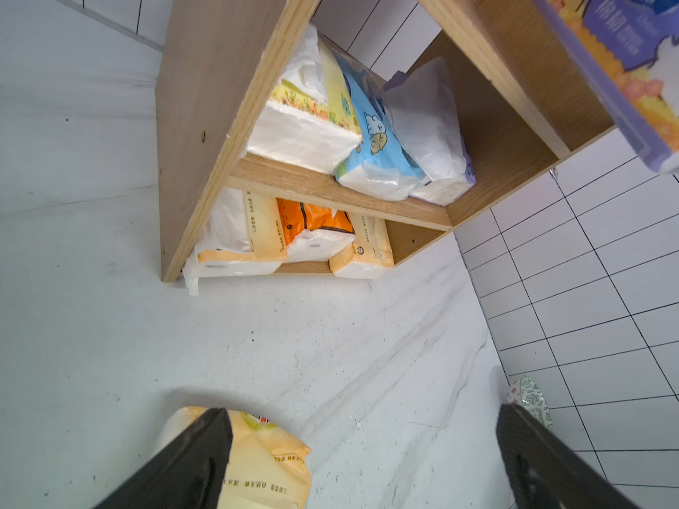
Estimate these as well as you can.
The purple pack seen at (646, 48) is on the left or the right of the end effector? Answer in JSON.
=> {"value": "right"}
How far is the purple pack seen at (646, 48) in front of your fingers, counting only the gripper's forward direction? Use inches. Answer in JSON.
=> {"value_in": 4.3}
